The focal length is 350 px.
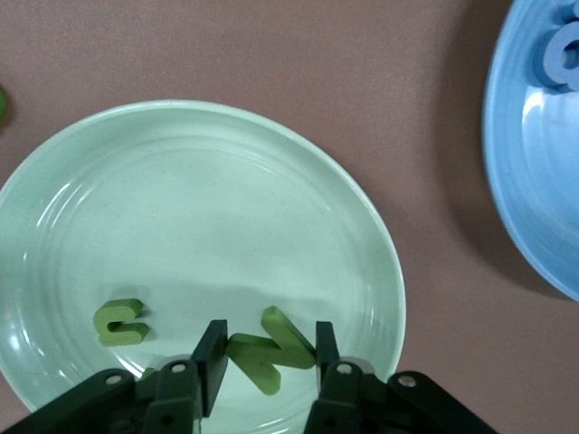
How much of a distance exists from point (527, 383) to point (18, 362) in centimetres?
26.9

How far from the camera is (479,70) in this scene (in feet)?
0.511

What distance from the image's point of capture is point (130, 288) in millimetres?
181

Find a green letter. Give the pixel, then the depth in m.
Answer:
(262, 356), 0.160 m

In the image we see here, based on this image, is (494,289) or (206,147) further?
(494,289)

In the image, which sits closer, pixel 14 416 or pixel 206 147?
pixel 206 147

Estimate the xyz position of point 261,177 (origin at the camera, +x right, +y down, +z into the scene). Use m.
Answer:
(-0.015, -0.020, 0.164)

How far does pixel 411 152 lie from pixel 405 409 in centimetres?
11.1

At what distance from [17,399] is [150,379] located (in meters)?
0.152

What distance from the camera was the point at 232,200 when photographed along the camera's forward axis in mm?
168

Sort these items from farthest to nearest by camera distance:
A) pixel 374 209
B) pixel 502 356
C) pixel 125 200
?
pixel 502 356
pixel 125 200
pixel 374 209

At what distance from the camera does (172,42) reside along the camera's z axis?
0.513 feet

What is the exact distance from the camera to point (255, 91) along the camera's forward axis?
0.527 ft

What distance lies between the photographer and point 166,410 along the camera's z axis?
8.8cm

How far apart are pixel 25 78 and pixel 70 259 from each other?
8.8 cm

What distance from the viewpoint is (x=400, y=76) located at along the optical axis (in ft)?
0.517

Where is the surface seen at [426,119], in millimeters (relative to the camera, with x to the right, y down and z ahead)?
(62, -47, 162)

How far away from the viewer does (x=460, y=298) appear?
0.183 meters
